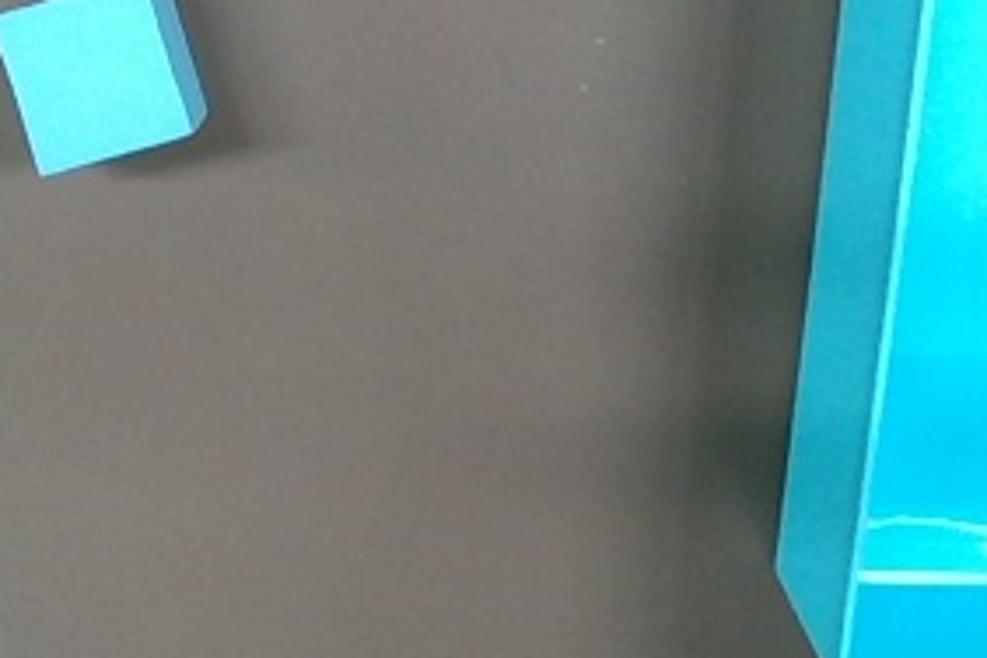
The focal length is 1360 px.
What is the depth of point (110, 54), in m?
0.48
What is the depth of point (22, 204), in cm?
55.9
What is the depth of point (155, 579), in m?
0.60
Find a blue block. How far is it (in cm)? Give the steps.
Location: (103, 71)
Edge pixels: (14, 98), (186, 48)
Size in pixels = √((186 - 14)² + (98 - 48)²) = 179 px
True size ≈ 6.4 cm
Distance = focal length × true size / size in pixels = 1360 × 6.4 / 179 = 48.6 cm
